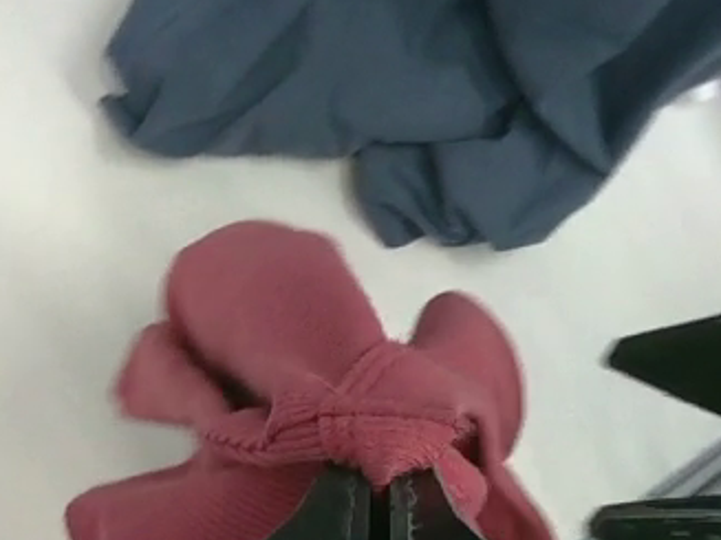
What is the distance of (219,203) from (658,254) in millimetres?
335

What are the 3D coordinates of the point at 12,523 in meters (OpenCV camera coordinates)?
(-0.176, 0.128, 0.426)

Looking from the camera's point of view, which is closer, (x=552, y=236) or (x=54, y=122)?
(x=54, y=122)

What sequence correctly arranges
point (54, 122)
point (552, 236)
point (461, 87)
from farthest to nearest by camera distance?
point (552, 236)
point (461, 87)
point (54, 122)

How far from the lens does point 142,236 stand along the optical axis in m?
0.500

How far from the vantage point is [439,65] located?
0.561 metres

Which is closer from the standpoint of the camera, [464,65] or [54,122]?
[54,122]

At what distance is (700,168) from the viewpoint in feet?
2.283

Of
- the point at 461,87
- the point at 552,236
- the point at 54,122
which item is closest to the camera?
the point at 54,122

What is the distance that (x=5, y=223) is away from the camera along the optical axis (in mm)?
473

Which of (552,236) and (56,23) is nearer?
(56,23)

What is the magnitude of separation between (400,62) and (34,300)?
0.268 m

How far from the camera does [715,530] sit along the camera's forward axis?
242mm

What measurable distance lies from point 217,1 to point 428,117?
0.471ft

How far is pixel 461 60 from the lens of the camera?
22.08 inches

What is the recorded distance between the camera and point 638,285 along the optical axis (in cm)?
63.3

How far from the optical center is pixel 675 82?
514 millimetres

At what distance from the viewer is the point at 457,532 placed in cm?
10.0

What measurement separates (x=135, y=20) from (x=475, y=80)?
210 millimetres

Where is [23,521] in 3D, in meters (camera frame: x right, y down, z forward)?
(-0.172, 0.128, 0.429)

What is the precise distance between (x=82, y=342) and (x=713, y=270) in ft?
1.550

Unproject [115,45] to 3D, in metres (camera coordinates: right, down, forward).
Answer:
(-0.131, -0.120, 0.476)

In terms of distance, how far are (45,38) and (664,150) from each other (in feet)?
1.501
